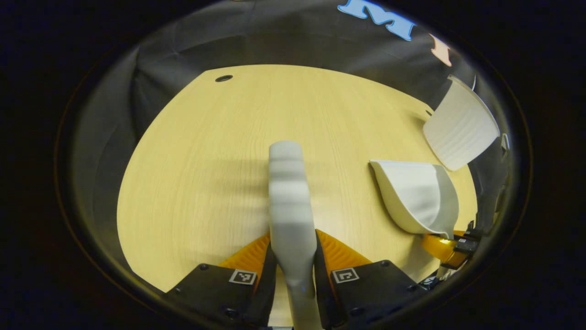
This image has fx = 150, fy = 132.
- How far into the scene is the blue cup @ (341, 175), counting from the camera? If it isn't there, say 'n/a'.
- n/a
- Compare the depth of the desktop @ (219, 151) and the point at (278, 162); which is closer to the camera? If it isn't there, say 'n/a'.
- the point at (278, 162)
- Relative to the camera, is the point at (314, 164) farther off than the point at (197, 89)?
- no
